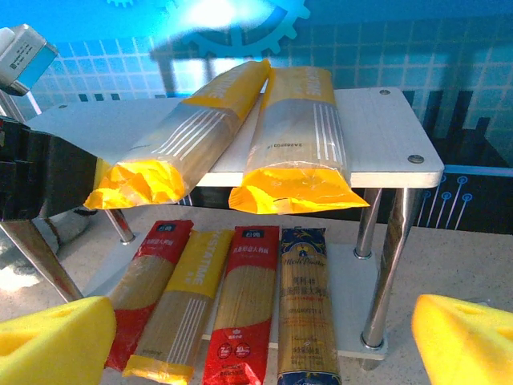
- Would it be wrong to say the gripper is to the right of the yellow pack @ (x=166, y=164) in the wrist camera image?
= no
- To keep clear of the yellow pack @ (x=166, y=164), which way should the gripper head, right or left, from the camera's view?
= right
- In pixel coordinates where y counts downward from the top row, which of the yellow pack @ (x=166, y=164) or the red pack @ (x=239, y=341) has the smaller y value?
= the yellow pack
